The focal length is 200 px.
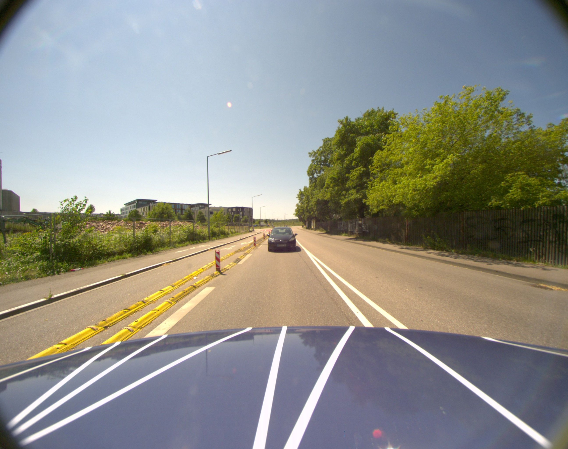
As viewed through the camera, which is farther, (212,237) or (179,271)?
(212,237)

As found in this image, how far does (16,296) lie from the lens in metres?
4.87

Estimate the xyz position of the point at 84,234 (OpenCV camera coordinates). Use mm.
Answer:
(-8410, 307, 8370)

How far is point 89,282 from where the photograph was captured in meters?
5.98

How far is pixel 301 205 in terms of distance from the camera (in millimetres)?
52201

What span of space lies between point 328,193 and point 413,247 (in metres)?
11.0

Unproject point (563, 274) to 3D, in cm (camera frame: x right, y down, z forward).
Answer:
(866, 148, 620)

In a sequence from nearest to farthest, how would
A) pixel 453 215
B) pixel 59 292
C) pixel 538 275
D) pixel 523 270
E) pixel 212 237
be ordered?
pixel 59 292 < pixel 538 275 < pixel 523 270 < pixel 453 215 < pixel 212 237

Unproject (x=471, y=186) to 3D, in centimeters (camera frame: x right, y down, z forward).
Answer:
(927, -202, 992)

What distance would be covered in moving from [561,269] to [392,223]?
9.28 metres

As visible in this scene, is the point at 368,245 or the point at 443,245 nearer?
the point at 443,245

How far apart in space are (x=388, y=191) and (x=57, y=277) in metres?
15.0

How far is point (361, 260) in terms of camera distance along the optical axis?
374 inches

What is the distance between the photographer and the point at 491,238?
8.71 metres

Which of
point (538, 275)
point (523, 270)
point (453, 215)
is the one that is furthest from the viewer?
point (453, 215)

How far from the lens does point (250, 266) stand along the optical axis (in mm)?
8130

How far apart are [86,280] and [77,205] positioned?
378 centimetres

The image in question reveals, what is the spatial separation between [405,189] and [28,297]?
14.0m

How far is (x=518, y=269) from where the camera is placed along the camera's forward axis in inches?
269

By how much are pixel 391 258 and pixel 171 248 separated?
13330mm

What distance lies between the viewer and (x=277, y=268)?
7765mm

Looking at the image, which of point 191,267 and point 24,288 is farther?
point 191,267

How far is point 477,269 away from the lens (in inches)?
283
